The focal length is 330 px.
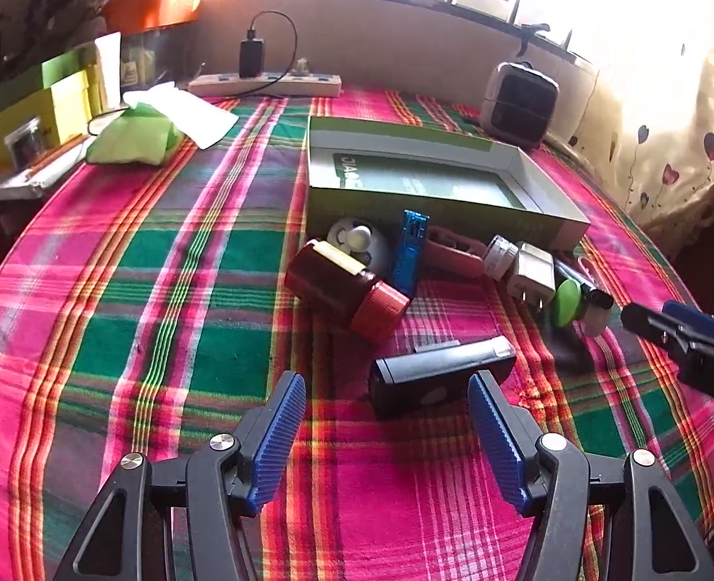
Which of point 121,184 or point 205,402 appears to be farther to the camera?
point 121,184

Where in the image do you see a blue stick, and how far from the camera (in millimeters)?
(410,252), 176 millimeters

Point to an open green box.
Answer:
[438, 196]

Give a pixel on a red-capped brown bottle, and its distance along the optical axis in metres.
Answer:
[345,290], 0.149 metres

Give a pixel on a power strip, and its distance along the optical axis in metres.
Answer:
(268, 85), 0.430 metres

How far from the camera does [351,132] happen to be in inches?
11.85

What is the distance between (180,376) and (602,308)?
241mm

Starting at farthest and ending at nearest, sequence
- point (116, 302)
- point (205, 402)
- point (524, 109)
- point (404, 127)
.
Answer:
point (524, 109) > point (404, 127) > point (116, 302) > point (205, 402)

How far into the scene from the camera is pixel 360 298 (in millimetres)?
148

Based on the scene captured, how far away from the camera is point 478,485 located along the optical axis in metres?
0.118

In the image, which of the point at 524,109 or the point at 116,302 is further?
the point at 524,109

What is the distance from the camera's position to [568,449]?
63 millimetres

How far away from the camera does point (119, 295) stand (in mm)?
159

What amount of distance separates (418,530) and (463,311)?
126 mm

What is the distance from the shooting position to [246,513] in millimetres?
61

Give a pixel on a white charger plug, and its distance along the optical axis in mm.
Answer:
(532, 276), 193 mm

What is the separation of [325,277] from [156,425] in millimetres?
105

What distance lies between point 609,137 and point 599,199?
1.019ft

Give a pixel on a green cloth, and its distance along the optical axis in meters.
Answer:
(132, 140), 0.229 meters

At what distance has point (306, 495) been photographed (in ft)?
0.360

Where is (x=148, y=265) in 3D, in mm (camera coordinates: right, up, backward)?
(-133, 16, -178)

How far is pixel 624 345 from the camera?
0.612ft

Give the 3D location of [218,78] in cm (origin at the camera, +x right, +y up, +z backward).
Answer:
(-24.0, 35.3, -43.2)
